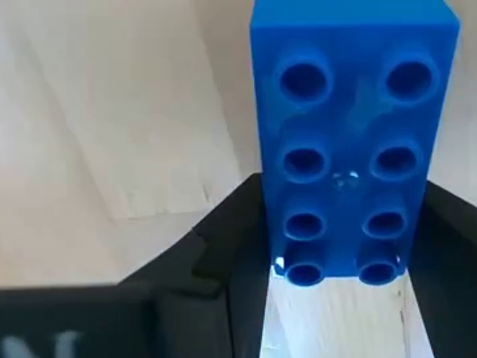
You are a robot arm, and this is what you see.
How far is the oblong blue block at pixel (351, 116) from the end effector fingertips?
A) 1.5 centimetres
B) 2.5 centimetres
C) 4.3 centimetres
C)
